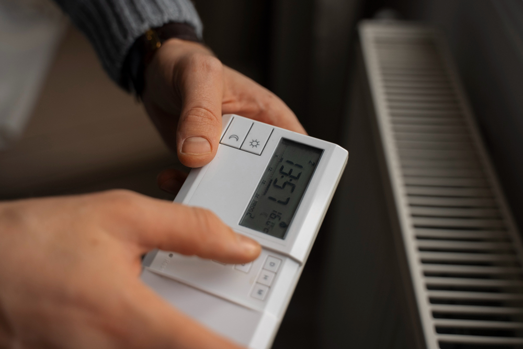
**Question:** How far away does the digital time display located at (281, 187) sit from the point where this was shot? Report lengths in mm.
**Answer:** About 315 mm.

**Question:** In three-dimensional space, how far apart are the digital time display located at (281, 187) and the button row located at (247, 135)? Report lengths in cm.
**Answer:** It's about 4.2 cm.

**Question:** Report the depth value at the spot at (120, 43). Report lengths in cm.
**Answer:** It's about 43.1 cm away.

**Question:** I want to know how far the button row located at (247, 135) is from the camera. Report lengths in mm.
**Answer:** Depth: 332 mm.

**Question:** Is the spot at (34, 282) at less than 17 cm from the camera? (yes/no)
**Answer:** No

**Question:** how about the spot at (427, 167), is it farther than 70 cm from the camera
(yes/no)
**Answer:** No

